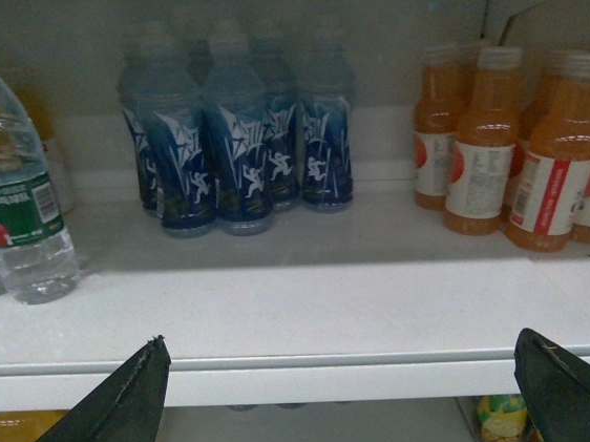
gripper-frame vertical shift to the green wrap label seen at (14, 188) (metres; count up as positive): -0.048
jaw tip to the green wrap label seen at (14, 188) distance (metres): 0.343
